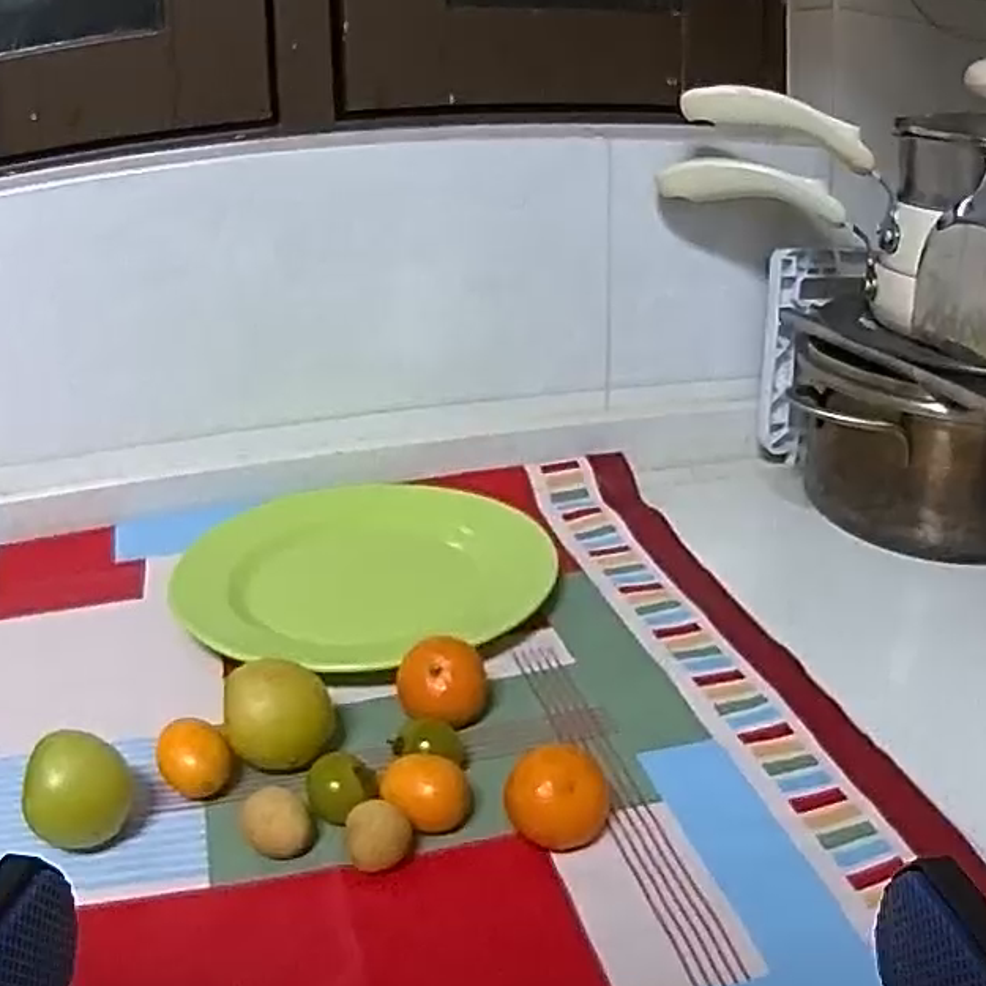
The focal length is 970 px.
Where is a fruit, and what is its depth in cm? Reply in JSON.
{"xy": [557, 792], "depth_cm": 36.1}
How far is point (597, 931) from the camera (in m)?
0.333
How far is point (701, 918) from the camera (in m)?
0.335
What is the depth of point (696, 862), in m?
0.362
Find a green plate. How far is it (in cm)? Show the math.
Pixel: (363, 576)
Edge pixels: (171, 609), (557, 554)
Size in pixels = sqrt((557 - 171)^2 + (609 - 554)^2) = 390 px
Physical size ≈ 22.1 cm
Distance = focal length * physical size / size in pixels = 970 * 22.1 / 390 = 55.0 cm
